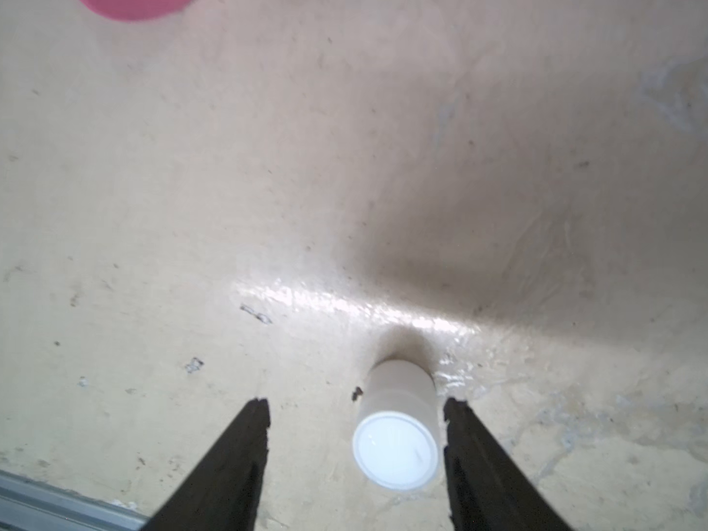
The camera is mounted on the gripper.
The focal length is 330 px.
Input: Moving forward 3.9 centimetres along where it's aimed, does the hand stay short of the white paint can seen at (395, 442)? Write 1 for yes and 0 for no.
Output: 0
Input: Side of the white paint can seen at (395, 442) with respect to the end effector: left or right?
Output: The white paint can seen at (395, 442)? right.
